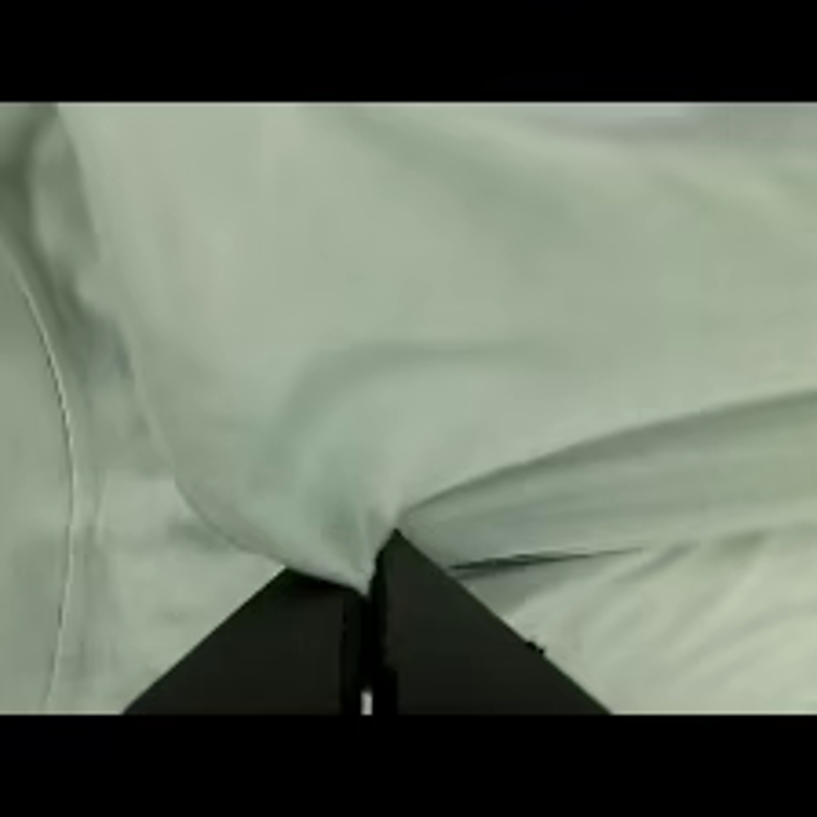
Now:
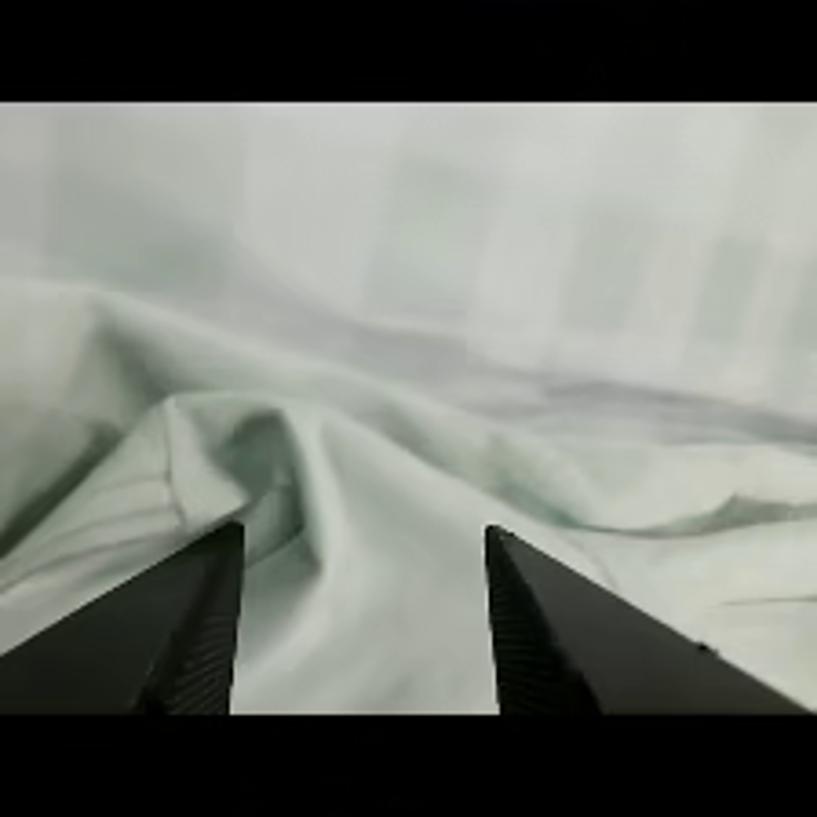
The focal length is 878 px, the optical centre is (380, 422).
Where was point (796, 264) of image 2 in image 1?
out of view
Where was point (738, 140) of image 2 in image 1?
out of view
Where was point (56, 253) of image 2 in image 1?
out of view
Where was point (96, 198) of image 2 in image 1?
out of view
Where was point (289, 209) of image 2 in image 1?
out of view
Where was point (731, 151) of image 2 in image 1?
out of view
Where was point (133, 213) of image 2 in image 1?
out of view
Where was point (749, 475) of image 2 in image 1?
out of view
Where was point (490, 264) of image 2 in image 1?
out of view
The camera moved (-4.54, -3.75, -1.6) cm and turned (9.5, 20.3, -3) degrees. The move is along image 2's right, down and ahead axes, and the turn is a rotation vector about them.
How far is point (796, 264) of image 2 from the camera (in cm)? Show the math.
In image 1: out of view, so can't triangulate
Depth: about 36.2 cm
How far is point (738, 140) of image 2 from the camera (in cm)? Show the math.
In image 1: out of view, so can't triangulate
Depth: about 29.9 cm
